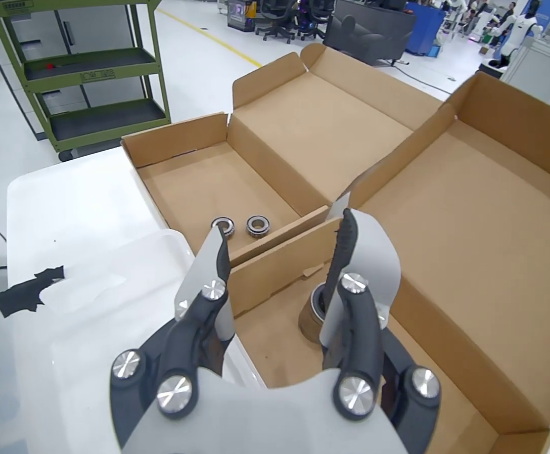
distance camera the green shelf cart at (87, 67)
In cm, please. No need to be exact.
About 110 centimeters
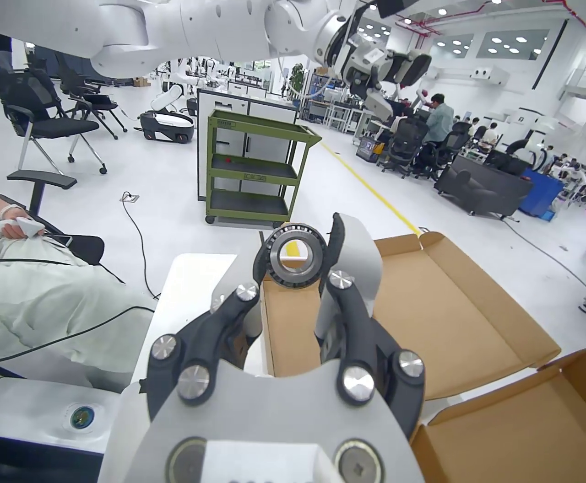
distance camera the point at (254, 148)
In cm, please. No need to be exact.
About 165 centimeters
